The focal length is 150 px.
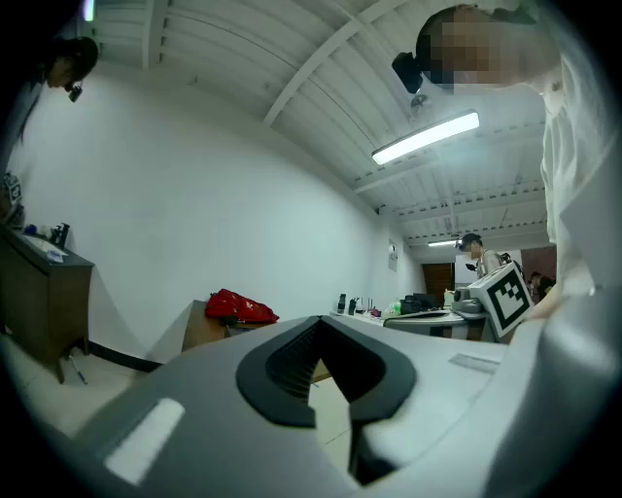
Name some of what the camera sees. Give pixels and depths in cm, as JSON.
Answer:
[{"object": "backpack", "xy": [240, 307], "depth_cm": 89.9}]

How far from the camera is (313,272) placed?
5.644ft

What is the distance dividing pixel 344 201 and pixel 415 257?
3.650 m

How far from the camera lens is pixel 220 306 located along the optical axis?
2.580ft

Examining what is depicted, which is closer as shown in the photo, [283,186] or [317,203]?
[283,186]

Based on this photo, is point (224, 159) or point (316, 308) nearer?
point (224, 159)

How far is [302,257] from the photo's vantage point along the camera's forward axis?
5.383 feet

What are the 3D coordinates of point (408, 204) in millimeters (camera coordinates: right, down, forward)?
(1936, -901, 2638)

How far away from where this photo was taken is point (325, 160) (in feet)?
6.652

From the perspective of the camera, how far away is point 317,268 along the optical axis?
176.7 cm

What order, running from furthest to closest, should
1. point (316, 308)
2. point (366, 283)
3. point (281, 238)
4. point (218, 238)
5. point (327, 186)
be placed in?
point (366, 283), point (327, 186), point (316, 308), point (281, 238), point (218, 238)

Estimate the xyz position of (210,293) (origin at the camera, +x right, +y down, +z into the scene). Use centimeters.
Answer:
(-85.2, 36.7, 103.3)

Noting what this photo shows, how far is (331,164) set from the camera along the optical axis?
2.125 m

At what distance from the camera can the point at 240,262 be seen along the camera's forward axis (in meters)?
1.217

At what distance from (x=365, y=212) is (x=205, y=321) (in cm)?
273.8

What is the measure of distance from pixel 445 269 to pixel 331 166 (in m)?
5.212

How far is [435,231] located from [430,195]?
5.161 feet

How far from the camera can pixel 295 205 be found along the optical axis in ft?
5.345
